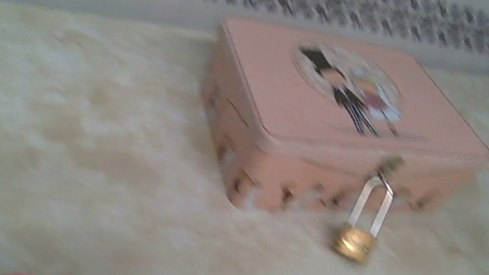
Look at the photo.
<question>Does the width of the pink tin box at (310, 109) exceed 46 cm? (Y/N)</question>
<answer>N</answer>
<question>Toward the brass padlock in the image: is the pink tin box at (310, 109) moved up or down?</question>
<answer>down</answer>
